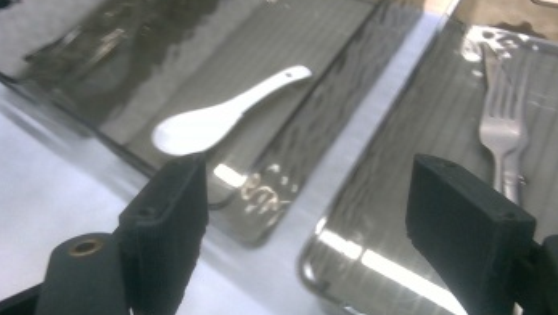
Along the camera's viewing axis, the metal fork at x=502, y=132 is 23.5 cm out.
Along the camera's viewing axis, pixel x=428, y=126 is 24.8 cm out.
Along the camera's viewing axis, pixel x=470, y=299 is 7.5 cm out.
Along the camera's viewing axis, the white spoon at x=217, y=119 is 26.7 cm out.
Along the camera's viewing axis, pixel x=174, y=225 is 7.1 cm out.
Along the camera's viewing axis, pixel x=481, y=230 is 7.2 cm out.
